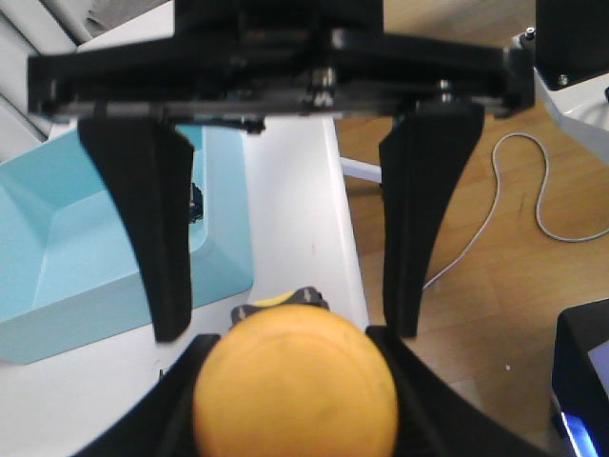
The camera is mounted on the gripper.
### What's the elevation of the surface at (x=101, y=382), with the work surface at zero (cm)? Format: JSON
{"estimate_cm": 0.0}

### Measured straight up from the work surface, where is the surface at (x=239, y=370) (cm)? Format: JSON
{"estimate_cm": 30.7}

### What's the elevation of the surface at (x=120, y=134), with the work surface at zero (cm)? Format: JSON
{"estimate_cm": 30.7}

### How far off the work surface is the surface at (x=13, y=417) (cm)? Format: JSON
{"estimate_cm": 0.0}

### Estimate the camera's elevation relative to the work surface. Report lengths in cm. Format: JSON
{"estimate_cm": 37.9}

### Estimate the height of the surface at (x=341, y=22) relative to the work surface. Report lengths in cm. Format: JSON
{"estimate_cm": 30.3}

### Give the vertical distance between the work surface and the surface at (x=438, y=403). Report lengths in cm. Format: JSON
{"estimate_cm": 29.5}

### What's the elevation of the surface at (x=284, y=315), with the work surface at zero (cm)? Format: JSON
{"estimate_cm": 30.2}

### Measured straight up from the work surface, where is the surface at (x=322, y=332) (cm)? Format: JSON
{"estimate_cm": 30.1}

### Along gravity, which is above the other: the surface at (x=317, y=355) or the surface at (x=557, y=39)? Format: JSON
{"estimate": "surface at (x=317, y=355)"}

